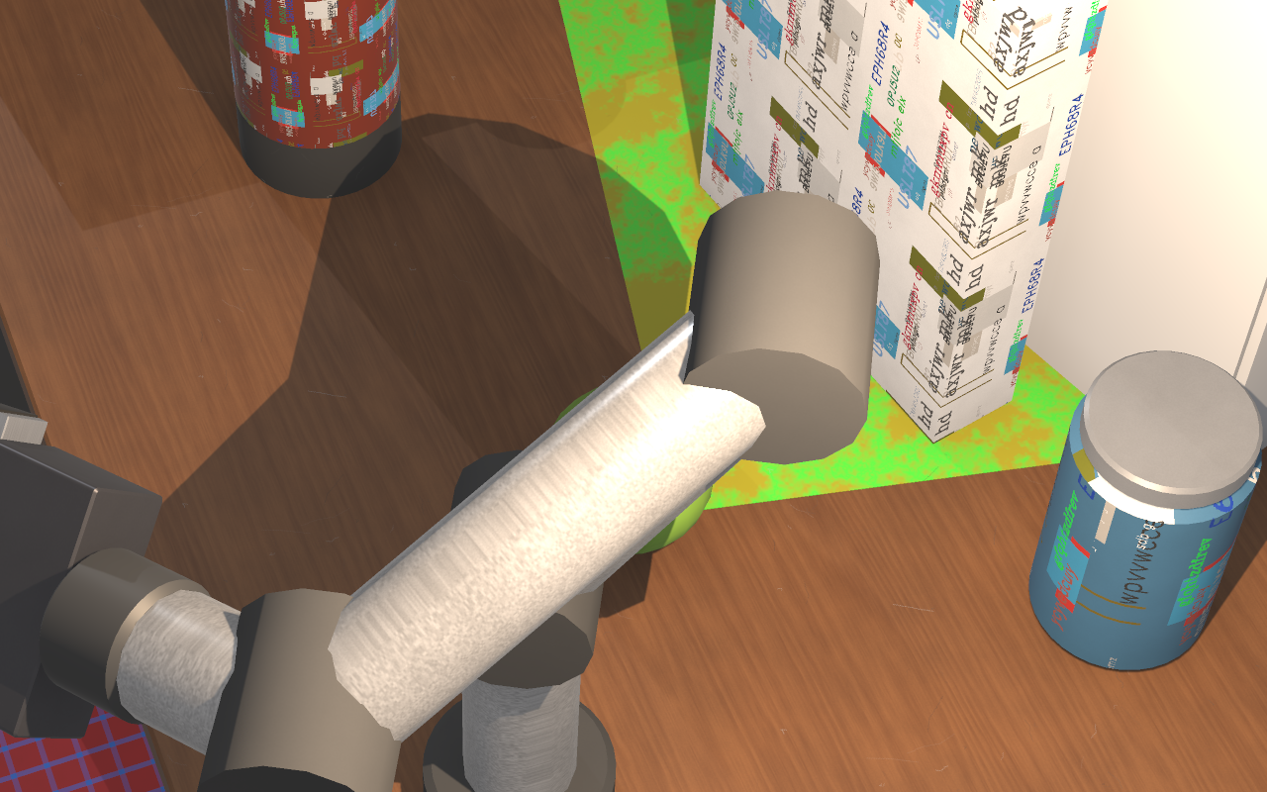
Q1. Find out if the jar at pixel (1145, 509) is farther than 0.83 m from the camera
A1. Yes

Q2. How far off is the spot at pixel (284, 404) from whoever took this picture, in metres? Just the number.
A2. 1.46

Q3. What's the straight distance from the spot at pixel (546, 159) over to the jar at pixel (1145, 509), in metres? Just the number.
A3. 0.43

Q4. Work out how far the spot at pixel (1121, 650) is from the camera's viewpoint. I need it in metres. Just the number.
A4. 1.36

Q5. Checking: how far is the spot at pixel (288, 460) from my camera right now, in metres? Just the number.
A5. 1.43

Q6. What is the depth value of the spot at pixel (883, 244), in metres? Just the number.
A6. 1.41

Q7. How far from the camera would you say the spot at pixel (546, 159) is, in metres? Just the number.
A7. 1.56

